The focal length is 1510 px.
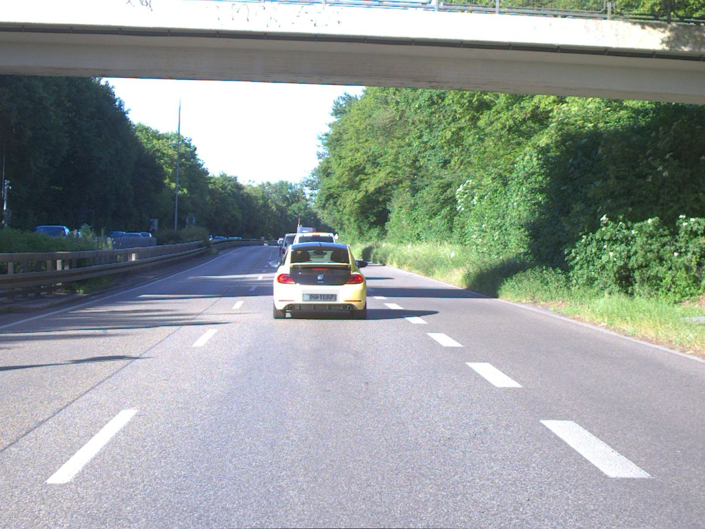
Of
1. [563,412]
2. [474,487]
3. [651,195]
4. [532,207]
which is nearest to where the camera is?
[474,487]

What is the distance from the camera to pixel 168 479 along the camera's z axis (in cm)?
978

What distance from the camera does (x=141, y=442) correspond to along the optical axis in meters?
11.5

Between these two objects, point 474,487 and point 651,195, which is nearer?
point 474,487

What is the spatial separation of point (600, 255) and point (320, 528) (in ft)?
101

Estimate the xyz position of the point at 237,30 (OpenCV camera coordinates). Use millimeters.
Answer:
(-2341, -4733, 30652)

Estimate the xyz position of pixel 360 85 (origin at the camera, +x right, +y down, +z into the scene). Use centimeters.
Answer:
(19, -409, 3475)

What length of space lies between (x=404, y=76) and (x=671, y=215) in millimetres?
8575

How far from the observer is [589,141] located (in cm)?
4057

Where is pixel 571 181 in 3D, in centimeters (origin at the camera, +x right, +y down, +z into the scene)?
(604, -227, 4161)

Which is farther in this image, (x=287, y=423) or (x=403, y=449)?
(x=287, y=423)

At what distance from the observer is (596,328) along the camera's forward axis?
27061mm

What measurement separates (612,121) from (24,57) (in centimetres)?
1665

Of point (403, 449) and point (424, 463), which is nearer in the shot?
point (424, 463)

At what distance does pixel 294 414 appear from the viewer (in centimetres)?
1346

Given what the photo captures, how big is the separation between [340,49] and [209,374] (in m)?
16.3

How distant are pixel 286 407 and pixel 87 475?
14.0 ft

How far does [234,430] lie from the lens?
40.4ft

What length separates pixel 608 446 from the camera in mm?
11549

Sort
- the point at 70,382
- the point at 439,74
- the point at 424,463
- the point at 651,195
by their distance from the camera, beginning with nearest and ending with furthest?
the point at 424,463
the point at 70,382
the point at 439,74
the point at 651,195

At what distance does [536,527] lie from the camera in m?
8.40

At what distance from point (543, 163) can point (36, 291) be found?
71.0 feet

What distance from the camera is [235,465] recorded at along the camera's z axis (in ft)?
34.2
